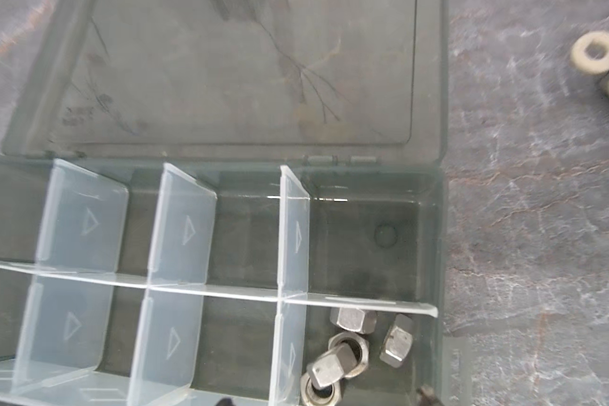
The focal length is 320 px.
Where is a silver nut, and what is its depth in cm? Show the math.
Pixel: (353, 319)
Endpoints: (329, 315), (375, 324)
Span in the image = sqrt((375 - 329)^2 + (324 - 315)^2) = 47 px
Actual span: about 2.6 cm
Depth = focal length * actual span / span in the image = 320 * 2.6 / 47 = 17.7 cm
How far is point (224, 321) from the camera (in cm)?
21.3
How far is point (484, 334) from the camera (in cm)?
18.8
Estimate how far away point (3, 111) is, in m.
0.280
